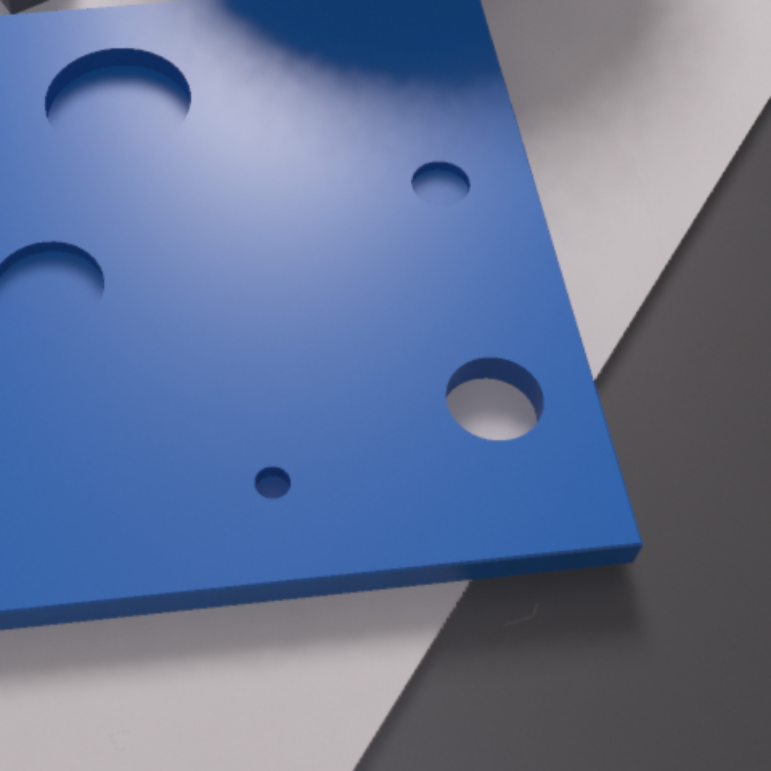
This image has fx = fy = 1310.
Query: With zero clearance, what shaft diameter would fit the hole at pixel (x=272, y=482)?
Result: 8 mm
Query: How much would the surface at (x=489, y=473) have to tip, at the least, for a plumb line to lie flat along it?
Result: 90 deg
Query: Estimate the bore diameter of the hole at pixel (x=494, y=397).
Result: 21 mm
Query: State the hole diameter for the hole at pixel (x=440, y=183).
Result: 14 mm
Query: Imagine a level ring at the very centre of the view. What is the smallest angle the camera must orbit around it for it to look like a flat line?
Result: 57 deg
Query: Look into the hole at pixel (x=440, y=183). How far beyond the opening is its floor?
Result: 3 mm
